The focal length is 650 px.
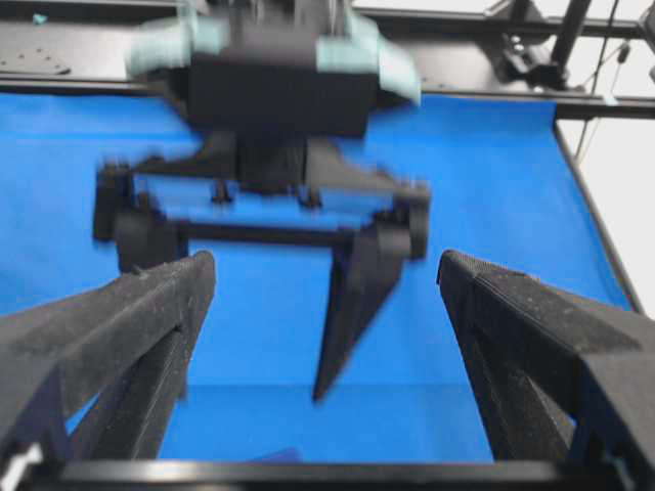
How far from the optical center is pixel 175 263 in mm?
150

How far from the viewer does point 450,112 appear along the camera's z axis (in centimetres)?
64.5

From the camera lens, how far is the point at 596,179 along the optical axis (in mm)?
612

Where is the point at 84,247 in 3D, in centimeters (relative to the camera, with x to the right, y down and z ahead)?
(-18.3, 0.5, 51.3)

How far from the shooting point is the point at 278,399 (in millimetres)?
437

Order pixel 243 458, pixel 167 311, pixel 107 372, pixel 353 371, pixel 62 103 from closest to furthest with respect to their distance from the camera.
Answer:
pixel 107 372 < pixel 167 311 < pixel 243 458 < pixel 353 371 < pixel 62 103

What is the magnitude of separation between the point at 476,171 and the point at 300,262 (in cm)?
20.2

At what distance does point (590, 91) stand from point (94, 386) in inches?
28.43

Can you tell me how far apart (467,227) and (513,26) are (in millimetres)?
349

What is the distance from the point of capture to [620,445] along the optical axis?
0.081m

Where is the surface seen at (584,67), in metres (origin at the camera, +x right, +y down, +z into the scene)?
(0.310, -0.202, 0.750)

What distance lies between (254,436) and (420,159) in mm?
313

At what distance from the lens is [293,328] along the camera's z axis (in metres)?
0.476

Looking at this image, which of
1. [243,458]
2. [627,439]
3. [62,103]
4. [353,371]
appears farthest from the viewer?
[62,103]

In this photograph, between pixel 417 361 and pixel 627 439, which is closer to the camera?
pixel 627 439

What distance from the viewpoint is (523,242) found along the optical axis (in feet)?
1.807

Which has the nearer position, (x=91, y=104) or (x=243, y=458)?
(x=243, y=458)

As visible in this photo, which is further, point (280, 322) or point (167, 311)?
point (280, 322)

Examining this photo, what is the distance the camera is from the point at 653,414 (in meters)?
0.082

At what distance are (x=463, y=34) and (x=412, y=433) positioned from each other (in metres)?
0.522

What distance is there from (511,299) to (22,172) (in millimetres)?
536

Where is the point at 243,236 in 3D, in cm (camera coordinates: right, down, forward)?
(-3.1, -0.2, 27.8)

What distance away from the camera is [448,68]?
2.377ft
